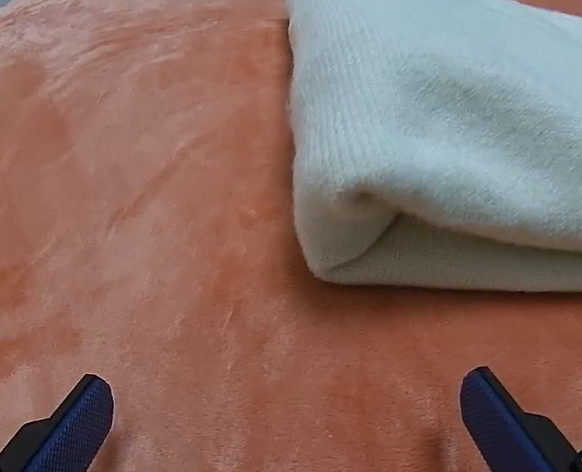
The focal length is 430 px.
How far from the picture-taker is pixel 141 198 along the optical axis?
0.203 meters

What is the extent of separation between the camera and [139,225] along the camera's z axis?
0.191 meters

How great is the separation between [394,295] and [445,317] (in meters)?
0.022

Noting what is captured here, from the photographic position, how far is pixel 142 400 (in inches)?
5.36

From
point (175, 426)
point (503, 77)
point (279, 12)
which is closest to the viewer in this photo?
point (175, 426)

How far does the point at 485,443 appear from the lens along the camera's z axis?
0.094m

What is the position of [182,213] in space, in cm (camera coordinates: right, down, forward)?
(-5.0, -1.1, 19.6)

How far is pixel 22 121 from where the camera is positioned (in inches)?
10.11

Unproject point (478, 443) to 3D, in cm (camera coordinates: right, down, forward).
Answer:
(5.0, 5.4, 9.8)

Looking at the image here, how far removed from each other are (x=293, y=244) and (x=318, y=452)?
88 millimetres

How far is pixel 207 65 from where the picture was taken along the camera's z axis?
0.295 meters

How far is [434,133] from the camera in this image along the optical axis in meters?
0.145

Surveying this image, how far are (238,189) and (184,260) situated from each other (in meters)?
0.048

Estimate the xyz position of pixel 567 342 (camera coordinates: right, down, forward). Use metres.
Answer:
(0.116, 0.043, 0.150)

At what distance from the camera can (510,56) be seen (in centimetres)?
16.9

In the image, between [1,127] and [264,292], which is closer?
[264,292]

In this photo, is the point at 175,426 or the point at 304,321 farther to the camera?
the point at 304,321

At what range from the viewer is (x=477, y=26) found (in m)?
0.188

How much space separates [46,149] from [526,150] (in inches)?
10.08

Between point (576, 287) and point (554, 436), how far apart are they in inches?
4.40

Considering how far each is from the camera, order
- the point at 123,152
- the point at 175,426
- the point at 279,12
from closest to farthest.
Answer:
the point at 175,426
the point at 123,152
the point at 279,12

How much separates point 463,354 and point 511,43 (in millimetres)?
152

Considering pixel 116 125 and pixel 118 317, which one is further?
pixel 116 125
